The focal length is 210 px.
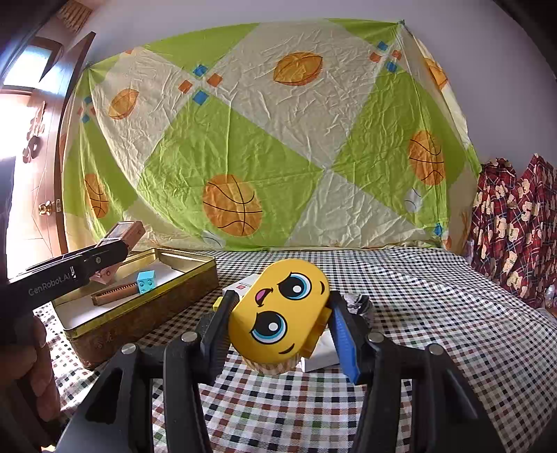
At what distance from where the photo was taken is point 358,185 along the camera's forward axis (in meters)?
0.50

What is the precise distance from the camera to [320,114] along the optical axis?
0.47 metres

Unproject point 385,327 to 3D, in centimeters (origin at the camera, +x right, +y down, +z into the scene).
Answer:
(13.0, 10.9, 22.9)

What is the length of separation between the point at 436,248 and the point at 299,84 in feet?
1.86

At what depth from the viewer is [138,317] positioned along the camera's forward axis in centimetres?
20.6

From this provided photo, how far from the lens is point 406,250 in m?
0.49

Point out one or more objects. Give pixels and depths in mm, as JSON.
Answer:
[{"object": "basketball-print sheet", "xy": [265, 138], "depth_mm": 483}, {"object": "checked desk", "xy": [418, 314], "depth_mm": 240}, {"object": "yellow cartoon-face brush", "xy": [280, 314], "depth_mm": 97}]

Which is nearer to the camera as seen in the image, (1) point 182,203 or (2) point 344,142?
(2) point 344,142

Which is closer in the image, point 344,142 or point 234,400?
point 234,400

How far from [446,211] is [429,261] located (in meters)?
0.19

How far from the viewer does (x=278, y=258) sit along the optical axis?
0.51 metres

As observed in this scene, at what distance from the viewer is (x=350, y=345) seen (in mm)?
76

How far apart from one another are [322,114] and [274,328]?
52.7 centimetres

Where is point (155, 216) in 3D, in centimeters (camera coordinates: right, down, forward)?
(-37.6, -7.1, 55.8)

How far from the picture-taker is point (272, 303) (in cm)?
10.1

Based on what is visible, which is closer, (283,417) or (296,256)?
(283,417)

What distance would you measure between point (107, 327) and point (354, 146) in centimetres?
59.2

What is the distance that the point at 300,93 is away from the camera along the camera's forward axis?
455 mm
